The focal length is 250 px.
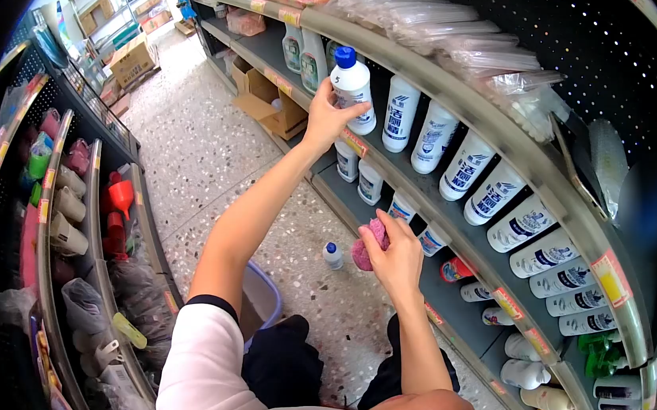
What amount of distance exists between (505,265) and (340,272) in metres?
0.59

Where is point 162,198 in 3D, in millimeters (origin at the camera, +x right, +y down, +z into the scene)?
(-872, -40, 1064)

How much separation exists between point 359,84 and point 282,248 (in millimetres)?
747

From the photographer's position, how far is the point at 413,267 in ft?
1.02

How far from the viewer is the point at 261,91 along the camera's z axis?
871mm

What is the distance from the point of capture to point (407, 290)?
0.31 meters

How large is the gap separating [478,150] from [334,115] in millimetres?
240

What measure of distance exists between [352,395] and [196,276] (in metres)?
0.78

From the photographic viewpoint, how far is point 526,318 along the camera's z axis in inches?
13.33

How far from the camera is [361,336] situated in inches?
30.72

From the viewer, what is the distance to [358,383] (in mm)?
701

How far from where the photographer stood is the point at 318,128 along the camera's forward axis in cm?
37.5

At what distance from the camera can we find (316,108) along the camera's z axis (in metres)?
0.38

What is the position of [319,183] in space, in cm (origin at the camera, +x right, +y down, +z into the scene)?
(-3.4, -8.0, 90.2)

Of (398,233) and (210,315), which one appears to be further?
(398,233)

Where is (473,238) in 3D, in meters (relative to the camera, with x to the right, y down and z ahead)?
(0.301, 0.070, 0.443)

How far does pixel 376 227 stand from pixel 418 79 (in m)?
0.22

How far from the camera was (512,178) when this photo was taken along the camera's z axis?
0.29 m

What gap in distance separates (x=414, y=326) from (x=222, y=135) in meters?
1.28
